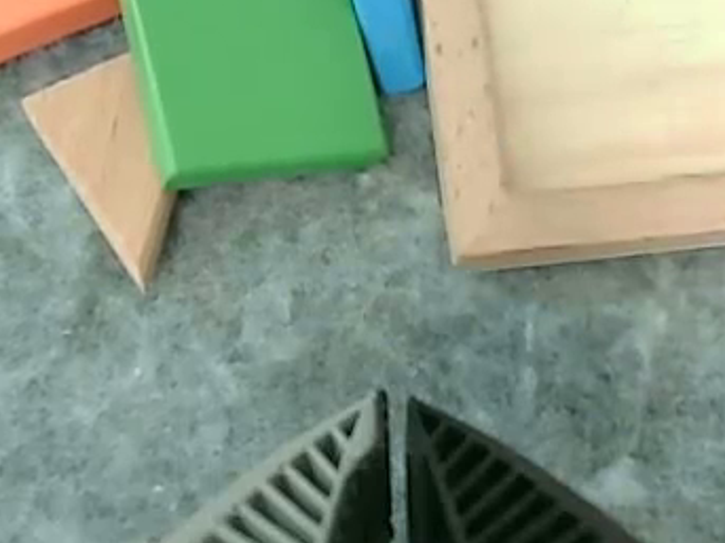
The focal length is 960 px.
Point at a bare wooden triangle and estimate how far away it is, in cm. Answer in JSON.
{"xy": [108, 163], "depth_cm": 15.4}
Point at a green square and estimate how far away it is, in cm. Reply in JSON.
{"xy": [248, 66], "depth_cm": 15.2}
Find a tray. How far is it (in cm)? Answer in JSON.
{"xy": [468, 110], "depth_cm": 15.7}
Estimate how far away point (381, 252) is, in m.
0.158
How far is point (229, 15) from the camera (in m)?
0.153
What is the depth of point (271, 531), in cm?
10.2
